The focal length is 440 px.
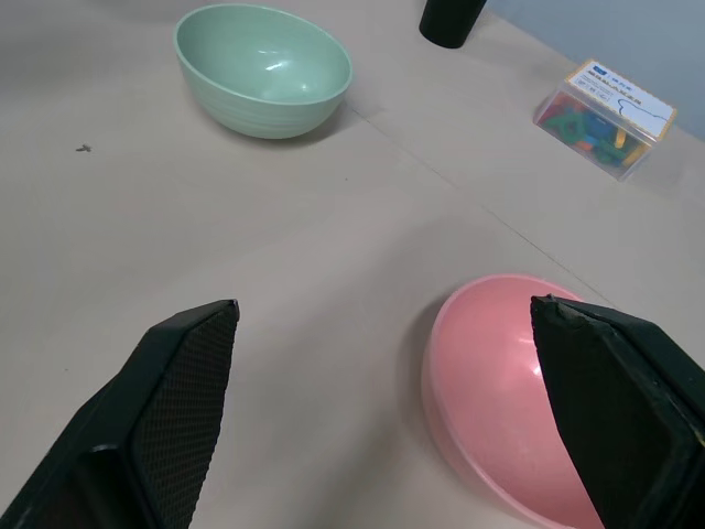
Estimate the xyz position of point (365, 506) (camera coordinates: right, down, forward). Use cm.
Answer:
(0.9, 11.8, 21.0)

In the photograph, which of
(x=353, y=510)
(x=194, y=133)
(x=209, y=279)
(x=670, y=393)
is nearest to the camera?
(x=670, y=393)

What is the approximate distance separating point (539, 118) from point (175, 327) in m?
0.505

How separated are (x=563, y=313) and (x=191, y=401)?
0.073 metres

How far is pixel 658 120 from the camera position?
452mm

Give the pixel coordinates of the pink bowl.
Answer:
(512, 386)

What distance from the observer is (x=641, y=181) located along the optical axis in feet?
1.561

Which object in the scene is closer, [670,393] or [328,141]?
[670,393]

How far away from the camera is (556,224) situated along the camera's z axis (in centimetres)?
39.0

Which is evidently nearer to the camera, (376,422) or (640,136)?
(376,422)

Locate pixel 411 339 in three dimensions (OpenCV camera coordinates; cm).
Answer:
(4.1, 4.8, 27.3)

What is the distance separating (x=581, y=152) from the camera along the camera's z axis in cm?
47.7

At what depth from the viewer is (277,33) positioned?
36.6cm

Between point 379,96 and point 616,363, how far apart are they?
0.406m

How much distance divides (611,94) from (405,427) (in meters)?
0.428

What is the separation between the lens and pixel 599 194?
1.440 feet

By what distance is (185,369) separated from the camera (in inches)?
2.83

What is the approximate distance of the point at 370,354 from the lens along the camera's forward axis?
260 millimetres
